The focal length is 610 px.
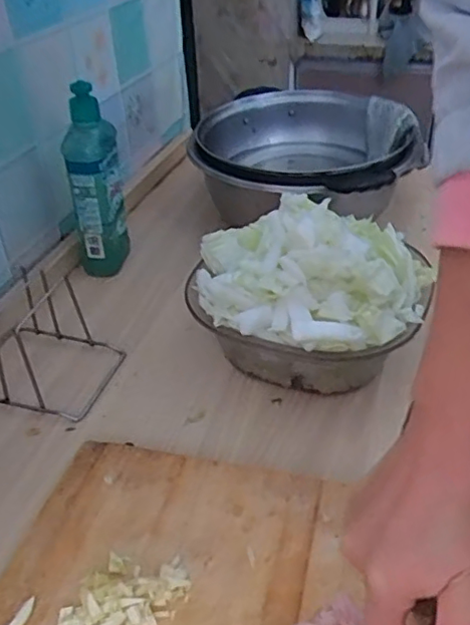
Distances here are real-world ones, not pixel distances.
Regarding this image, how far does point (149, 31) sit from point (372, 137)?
1.179 feet

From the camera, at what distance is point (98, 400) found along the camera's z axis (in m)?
0.545

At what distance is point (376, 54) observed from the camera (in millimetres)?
1569

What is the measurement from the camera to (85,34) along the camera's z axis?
2.331 feet

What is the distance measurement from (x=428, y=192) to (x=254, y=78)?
39.27 inches

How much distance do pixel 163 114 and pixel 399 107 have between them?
0.354 m

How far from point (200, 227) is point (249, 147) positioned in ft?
0.443

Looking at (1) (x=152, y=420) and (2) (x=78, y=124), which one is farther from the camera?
(2) (x=78, y=124)

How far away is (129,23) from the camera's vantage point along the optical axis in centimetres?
82.0

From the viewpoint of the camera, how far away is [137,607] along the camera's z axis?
0.365 m

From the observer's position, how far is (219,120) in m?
0.806

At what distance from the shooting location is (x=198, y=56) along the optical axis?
1.586 meters

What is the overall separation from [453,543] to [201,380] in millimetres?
345

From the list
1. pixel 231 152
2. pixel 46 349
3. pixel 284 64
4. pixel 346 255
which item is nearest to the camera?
pixel 346 255

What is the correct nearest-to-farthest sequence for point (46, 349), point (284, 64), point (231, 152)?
point (46, 349) → point (231, 152) → point (284, 64)

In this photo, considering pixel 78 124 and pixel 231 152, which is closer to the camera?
pixel 78 124

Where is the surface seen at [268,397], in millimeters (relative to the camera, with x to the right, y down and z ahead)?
(30, 77, 547)

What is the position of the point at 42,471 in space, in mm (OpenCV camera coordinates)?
(-153, 127, 489)

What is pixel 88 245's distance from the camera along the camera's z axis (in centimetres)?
67.9

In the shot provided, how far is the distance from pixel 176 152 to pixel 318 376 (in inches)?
21.42

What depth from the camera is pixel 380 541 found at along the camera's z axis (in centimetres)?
26.3

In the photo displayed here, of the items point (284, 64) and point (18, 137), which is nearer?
point (18, 137)

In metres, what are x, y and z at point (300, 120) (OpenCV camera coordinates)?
(0.093, -0.270, 0.852)
